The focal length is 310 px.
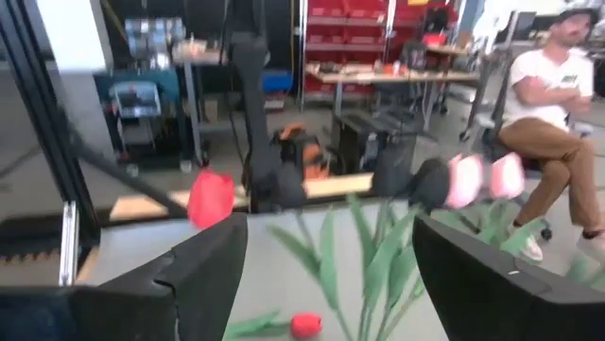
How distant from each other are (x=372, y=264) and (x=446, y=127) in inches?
162.19

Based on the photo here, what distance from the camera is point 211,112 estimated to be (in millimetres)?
3136

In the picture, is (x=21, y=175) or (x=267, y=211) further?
(x=21, y=175)

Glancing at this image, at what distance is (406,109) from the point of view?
4025 mm

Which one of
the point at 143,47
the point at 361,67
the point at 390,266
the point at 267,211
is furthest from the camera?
the point at 361,67

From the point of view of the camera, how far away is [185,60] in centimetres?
241.0

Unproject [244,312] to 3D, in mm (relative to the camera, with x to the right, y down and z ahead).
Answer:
(-97, 228, 497)

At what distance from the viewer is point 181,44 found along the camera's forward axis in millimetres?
2721

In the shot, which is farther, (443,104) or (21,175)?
(443,104)

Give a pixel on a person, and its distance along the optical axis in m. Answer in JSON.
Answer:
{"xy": [547, 85], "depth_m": 1.749}

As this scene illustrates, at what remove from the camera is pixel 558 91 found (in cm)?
173.5

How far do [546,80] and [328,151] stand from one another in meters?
1.425

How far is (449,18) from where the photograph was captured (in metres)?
4.199

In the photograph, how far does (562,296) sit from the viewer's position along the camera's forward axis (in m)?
0.056

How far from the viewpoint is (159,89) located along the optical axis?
2323mm

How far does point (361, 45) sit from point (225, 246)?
14.753 feet

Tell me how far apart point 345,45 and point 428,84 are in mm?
1254

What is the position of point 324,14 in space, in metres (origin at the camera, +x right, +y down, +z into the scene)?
(0.271, -2.046, 3.942)
